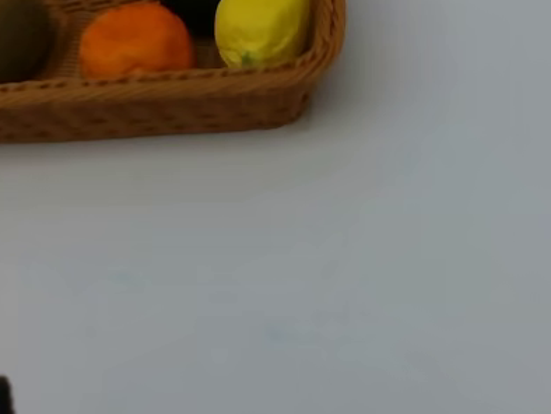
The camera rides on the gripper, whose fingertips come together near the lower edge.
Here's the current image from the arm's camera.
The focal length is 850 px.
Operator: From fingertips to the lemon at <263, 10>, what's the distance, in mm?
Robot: The gap from the gripper tips to the lemon at <263, 10> is around 442 mm.
